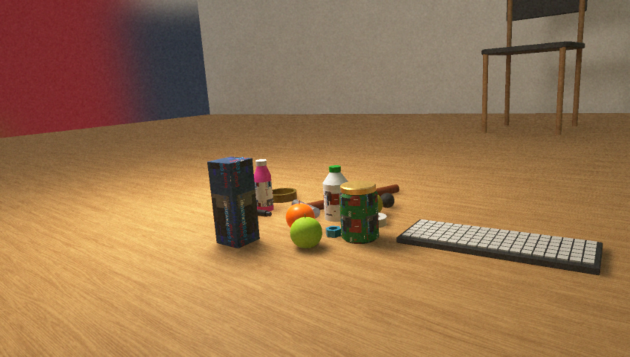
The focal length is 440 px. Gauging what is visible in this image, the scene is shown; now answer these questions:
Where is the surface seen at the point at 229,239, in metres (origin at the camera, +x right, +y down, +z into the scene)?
(-0.187, 0.132, 0.954)

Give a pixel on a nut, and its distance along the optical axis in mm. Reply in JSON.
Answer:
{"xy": [333, 231], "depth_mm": 968}

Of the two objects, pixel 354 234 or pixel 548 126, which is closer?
pixel 354 234

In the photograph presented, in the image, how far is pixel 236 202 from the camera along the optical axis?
0.928 m

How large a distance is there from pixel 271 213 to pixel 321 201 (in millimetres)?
138

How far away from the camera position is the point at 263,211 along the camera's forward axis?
1156mm

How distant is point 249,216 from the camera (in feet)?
3.161

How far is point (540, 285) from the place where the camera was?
70.0cm

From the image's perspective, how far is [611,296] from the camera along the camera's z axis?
2.140 ft

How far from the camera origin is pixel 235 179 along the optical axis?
92.0 cm

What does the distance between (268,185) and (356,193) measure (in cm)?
36.5

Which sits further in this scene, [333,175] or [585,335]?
[333,175]

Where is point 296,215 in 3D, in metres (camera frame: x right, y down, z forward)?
(-0.041, 0.084, 0.998)

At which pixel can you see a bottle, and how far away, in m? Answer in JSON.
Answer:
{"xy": [333, 193], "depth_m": 1.067}

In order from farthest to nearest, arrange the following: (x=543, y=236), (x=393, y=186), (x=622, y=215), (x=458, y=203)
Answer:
(x=393, y=186)
(x=458, y=203)
(x=622, y=215)
(x=543, y=236)

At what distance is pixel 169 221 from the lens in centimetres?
117.7

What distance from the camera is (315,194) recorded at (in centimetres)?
136.1

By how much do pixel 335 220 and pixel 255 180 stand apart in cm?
25.8

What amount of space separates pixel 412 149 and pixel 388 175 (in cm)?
57.4

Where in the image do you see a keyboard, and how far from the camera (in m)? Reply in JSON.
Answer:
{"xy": [507, 245], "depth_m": 0.822}
